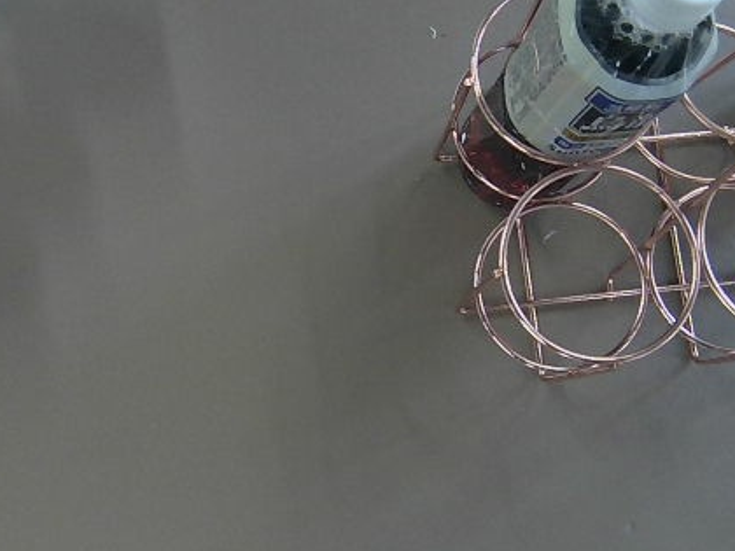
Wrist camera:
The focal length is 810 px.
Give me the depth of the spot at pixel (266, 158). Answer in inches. ~18.6in
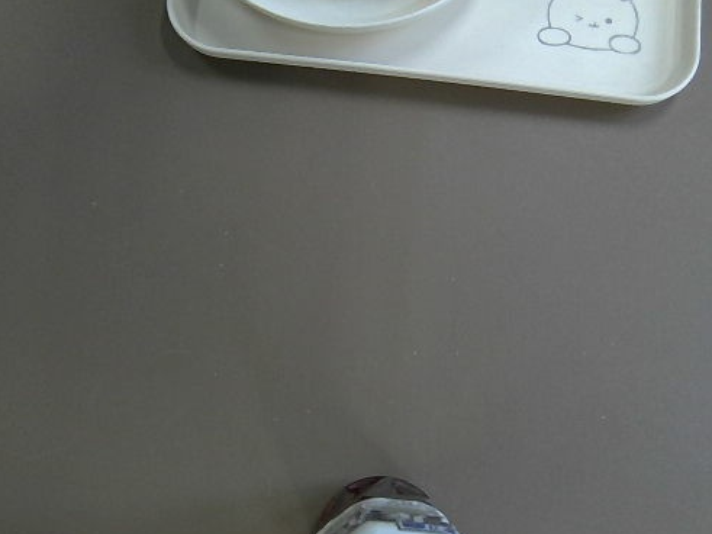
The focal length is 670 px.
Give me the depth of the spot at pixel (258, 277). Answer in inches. ~14.6in
